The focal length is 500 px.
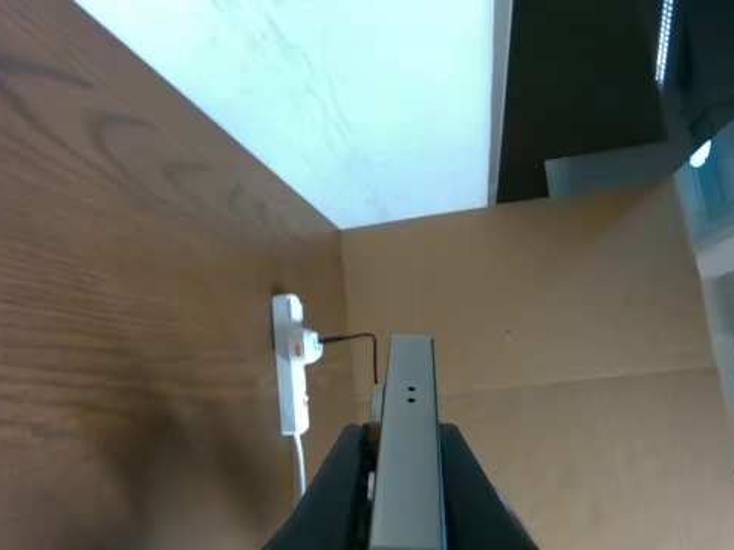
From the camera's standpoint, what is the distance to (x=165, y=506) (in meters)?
0.460

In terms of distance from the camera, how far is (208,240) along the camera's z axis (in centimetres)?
60.3

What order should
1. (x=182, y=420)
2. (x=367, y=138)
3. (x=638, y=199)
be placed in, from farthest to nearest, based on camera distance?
1. (x=638, y=199)
2. (x=367, y=138)
3. (x=182, y=420)

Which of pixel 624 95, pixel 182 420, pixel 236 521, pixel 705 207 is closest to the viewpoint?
pixel 182 420

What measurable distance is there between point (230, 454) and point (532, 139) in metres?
0.760

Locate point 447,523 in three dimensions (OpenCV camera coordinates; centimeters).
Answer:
(1.1, 3.4, 6.7)

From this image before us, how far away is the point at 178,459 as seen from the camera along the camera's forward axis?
1.605ft

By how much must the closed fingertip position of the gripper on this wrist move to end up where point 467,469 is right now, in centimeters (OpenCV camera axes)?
(0.9, -0.5, -2.2)

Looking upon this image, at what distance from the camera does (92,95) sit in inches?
17.39

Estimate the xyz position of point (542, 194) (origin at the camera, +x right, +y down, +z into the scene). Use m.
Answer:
(0.395, -0.181, 1.092)

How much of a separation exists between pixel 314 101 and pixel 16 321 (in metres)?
0.418

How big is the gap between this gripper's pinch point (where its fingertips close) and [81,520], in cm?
37.4

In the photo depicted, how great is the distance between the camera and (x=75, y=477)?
0.370m

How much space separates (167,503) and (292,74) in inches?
18.09

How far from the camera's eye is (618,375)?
99.1 cm

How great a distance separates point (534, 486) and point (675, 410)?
0.324 metres

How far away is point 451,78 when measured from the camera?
608mm

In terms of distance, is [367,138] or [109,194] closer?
[109,194]

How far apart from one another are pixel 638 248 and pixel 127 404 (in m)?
0.989

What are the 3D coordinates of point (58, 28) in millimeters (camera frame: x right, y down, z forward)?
(-247, -199, 415)

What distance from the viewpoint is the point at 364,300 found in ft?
3.810

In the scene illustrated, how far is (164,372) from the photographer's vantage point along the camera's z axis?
487mm

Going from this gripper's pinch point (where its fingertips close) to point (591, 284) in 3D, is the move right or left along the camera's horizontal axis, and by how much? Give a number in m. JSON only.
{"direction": "right", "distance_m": 0.475}

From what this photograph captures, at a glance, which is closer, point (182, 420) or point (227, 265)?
point (182, 420)

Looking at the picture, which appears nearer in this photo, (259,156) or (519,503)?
(259,156)

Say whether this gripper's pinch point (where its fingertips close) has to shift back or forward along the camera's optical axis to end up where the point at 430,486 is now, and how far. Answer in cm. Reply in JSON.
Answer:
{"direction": "back", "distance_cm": 2.4}

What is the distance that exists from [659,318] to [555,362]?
232 mm
